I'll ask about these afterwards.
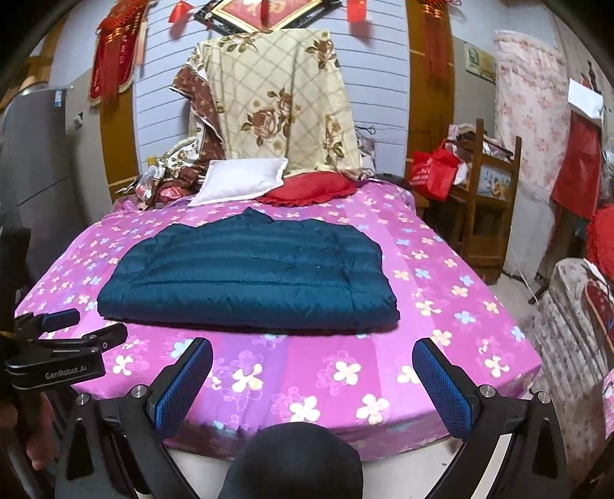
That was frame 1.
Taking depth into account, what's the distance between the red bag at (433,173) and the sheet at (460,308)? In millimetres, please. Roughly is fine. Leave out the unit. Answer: 994
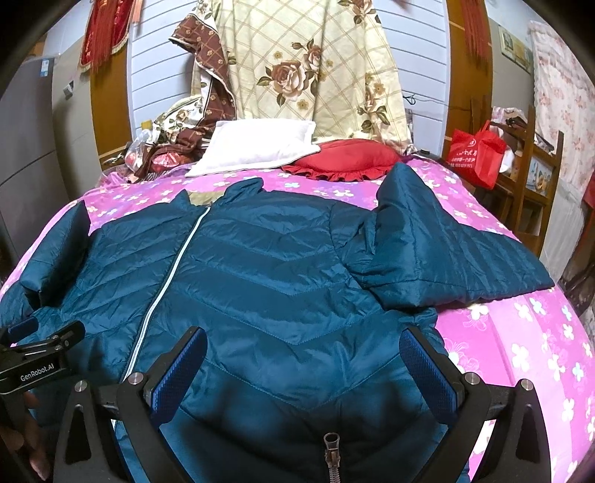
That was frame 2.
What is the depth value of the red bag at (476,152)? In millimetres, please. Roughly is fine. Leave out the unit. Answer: 758
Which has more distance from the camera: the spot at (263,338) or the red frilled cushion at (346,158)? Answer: red frilled cushion at (346,158)
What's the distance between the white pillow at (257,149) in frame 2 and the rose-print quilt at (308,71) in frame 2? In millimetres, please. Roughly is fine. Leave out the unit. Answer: 477
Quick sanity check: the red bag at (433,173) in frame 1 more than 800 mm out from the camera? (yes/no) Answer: Yes.
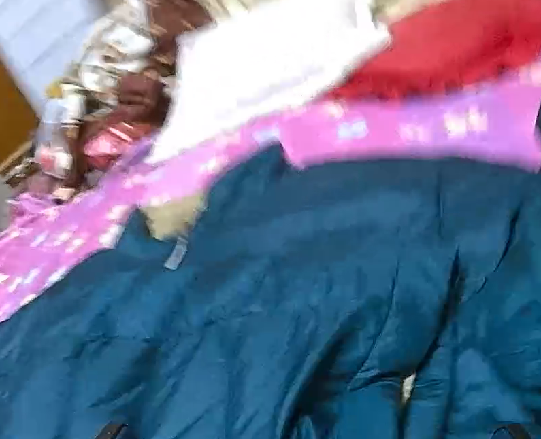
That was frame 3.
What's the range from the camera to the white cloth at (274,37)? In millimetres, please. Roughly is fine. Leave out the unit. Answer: 685
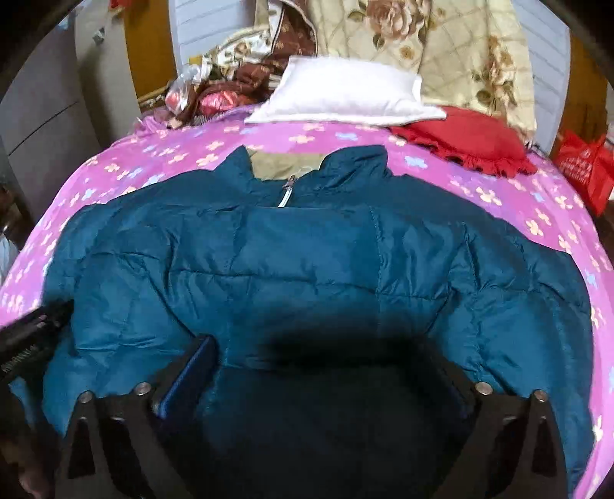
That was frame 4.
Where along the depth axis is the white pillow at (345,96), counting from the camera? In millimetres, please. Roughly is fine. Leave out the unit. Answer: 413
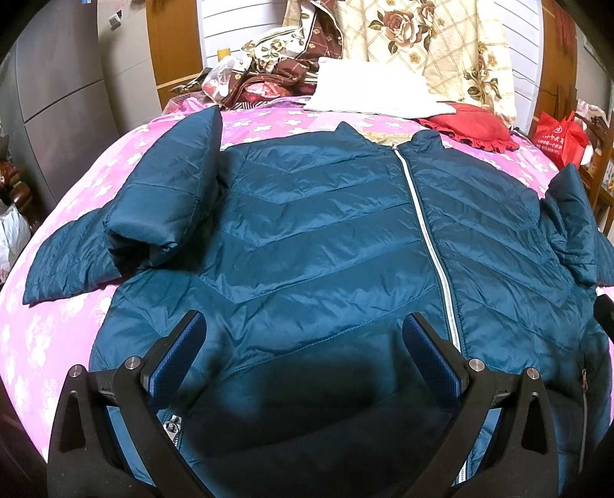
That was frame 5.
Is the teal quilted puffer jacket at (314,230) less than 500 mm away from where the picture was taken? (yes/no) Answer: Yes.
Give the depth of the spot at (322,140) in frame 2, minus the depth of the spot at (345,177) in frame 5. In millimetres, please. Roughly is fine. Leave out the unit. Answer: 596
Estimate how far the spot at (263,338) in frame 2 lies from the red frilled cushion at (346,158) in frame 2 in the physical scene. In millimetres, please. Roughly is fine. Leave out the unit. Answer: 584
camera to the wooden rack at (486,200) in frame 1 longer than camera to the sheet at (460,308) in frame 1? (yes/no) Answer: Yes.
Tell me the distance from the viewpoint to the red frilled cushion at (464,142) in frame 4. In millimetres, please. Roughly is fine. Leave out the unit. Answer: 328
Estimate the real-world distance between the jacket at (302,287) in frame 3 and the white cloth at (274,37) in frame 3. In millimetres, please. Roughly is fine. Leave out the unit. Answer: 569
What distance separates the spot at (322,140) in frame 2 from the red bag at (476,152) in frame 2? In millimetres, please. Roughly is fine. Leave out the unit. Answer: 759
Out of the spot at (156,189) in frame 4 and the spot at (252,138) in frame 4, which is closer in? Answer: spot at (156,189) in frame 4
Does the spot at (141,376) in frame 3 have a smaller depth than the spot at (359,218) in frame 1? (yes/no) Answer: Yes.
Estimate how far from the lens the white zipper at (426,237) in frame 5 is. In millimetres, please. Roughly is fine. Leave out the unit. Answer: 204
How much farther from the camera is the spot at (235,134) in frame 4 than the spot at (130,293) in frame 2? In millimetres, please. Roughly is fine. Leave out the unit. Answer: 180
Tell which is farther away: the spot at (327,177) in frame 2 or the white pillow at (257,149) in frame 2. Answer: white pillow at (257,149) in frame 2
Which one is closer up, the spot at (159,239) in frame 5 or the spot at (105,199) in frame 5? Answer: spot at (159,239) in frame 5
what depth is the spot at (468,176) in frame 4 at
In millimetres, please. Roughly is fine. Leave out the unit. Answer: 298
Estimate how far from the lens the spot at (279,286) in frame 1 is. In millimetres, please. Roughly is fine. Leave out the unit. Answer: 333
